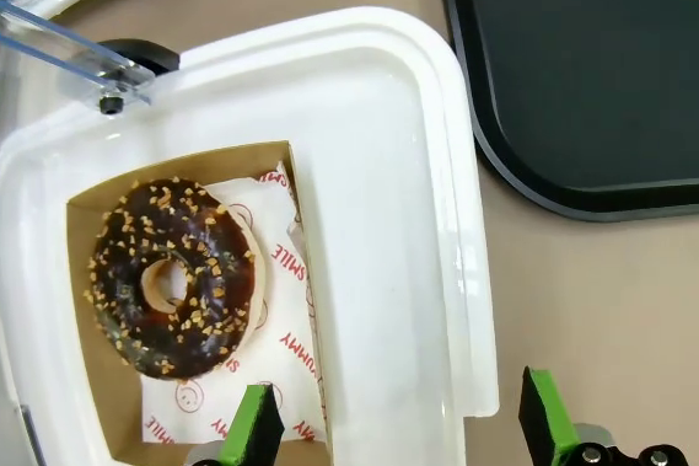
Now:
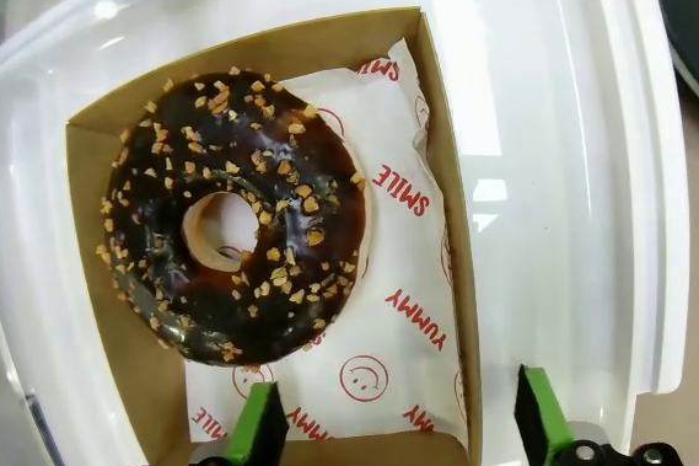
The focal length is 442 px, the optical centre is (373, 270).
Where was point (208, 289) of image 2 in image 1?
[153, 323]
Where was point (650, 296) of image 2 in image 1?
[461, 339]
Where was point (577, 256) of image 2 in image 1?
[417, 310]
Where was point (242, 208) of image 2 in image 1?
[180, 271]
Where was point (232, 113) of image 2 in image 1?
[172, 209]
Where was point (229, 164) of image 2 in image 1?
[169, 242]
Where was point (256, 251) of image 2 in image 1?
[185, 300]
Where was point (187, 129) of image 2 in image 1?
[144, 218]
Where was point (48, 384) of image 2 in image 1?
[38, 395]
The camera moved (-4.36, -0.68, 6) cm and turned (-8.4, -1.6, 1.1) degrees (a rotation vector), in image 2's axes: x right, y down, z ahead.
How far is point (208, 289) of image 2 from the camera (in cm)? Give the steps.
In image 1: (153, 323)
Lens distortion: too large to triangulate
Depth by eye ≈ 12.6 cm
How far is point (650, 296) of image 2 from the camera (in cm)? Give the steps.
In image 1: (461, 339)
Lens distortion: too large to triangulate
Depth by eye ≈ 11.7 cm
